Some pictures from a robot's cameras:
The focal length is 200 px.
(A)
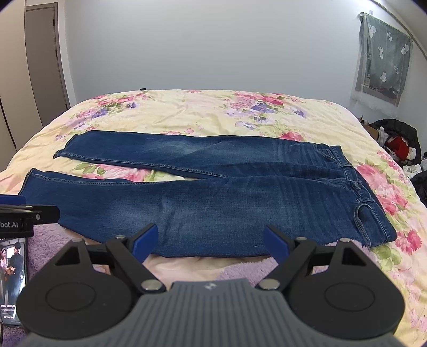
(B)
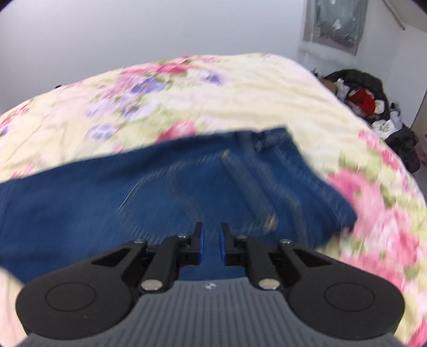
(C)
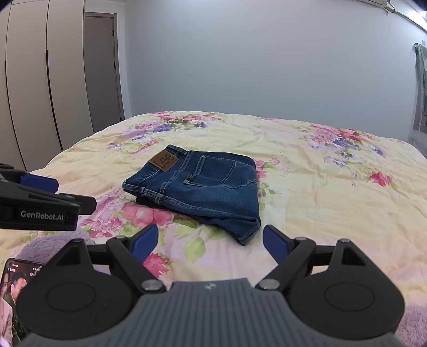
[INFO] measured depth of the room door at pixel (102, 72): 222.0 cm
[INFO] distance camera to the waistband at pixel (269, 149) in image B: 29.8 cm
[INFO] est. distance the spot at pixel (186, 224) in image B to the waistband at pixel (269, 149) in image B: 17.0 cm
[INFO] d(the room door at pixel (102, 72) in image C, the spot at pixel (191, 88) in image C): 134.5 cm
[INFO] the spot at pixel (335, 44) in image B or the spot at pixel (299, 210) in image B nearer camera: The spot at pixel (299, 210) in image B
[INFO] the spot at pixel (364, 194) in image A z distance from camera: 41.4 cm
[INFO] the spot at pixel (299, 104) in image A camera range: 95.1 cm
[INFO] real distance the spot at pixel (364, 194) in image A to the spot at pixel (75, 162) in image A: 87.3 cm
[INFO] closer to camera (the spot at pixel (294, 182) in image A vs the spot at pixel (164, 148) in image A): The spot at pixel (294, 182) in image A
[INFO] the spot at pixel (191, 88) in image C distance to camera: 230.7 cm
